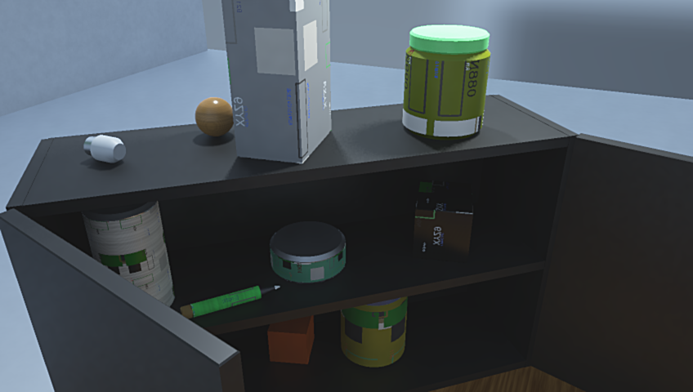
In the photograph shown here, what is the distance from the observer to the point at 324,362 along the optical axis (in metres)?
0.696

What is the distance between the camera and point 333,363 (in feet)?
2.274

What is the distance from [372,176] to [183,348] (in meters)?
0.432

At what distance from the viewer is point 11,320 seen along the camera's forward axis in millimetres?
1877

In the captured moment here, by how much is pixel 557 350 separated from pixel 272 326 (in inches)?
13.96

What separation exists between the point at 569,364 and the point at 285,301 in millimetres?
364

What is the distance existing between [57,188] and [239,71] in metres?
0.181

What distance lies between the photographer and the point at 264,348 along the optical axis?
2.358 ft

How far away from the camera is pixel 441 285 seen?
0.596 m

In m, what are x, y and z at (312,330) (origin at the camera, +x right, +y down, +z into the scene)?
(-0.045, 0.178, 0.719)

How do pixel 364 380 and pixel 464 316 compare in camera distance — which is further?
pixel 464 316

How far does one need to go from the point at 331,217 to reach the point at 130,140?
0.262 meters

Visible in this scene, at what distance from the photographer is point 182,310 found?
0.530 m

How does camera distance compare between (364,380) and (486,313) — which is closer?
(364,380)

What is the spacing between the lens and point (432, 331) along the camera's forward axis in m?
0.748

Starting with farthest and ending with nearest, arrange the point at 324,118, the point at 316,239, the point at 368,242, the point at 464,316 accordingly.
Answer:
1. the point at 464,316
2. the point at 368,242
3. the point at 316,239
4. the point at 324,118

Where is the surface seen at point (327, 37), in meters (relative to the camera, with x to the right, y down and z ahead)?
(-0.019, -0.153, 0.523)

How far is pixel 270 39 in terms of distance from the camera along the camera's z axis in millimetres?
452

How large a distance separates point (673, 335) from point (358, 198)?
14.99 inches

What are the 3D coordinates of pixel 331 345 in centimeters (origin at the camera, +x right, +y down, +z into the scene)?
(-2.0, 20.0, 72.3)

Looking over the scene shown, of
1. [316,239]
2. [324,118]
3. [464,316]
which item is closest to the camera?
[324,118]

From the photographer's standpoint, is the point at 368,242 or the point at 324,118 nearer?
the point at 324,118

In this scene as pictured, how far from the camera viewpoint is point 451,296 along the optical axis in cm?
81.9
